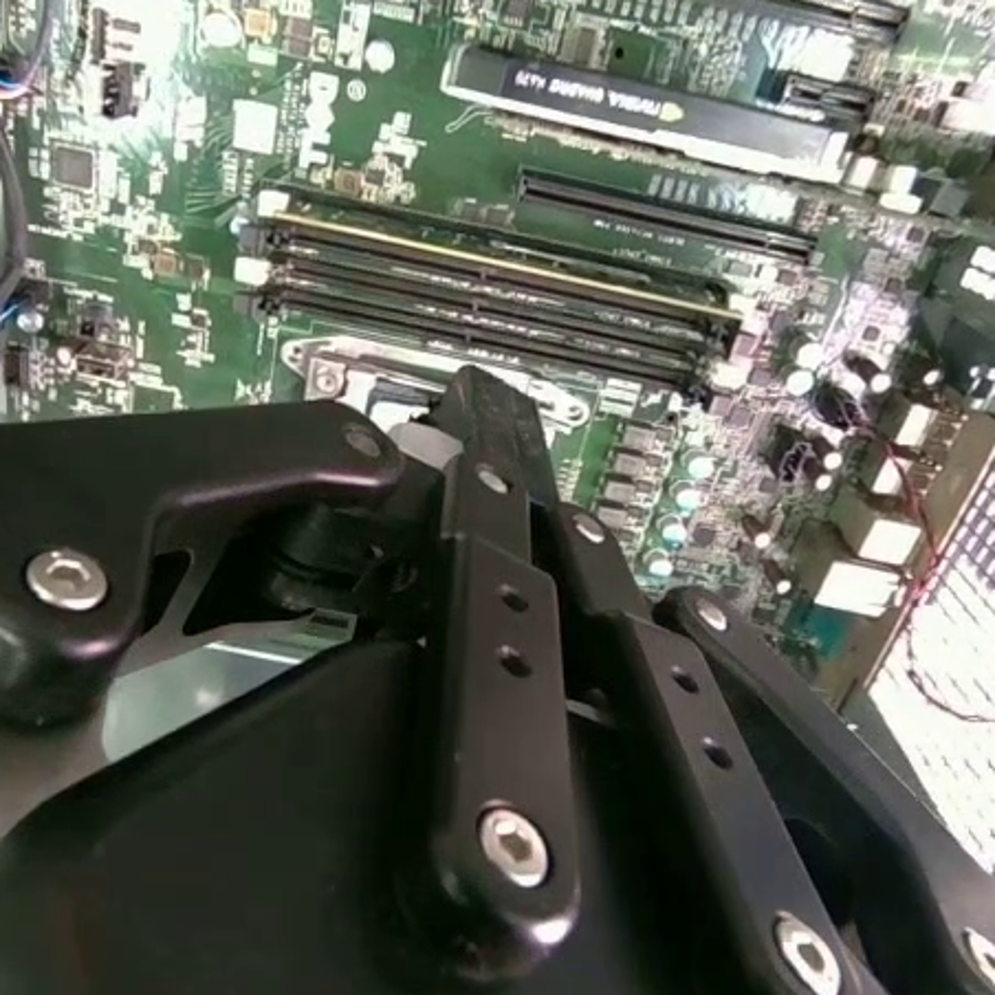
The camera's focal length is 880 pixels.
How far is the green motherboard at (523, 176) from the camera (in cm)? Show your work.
Real size ≈ 26.9 cm
Edges: (58, 26), (914, 303)
Size in the image = sqrt((914 - 58)^2 + (303 - 26)^2) = 900 px
Depth = focal length * real size / size in the image = 880 * 26.9 / 900 = 26.3 cm
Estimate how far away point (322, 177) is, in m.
0.261
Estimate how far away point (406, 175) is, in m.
0.260
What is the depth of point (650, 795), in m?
0.082
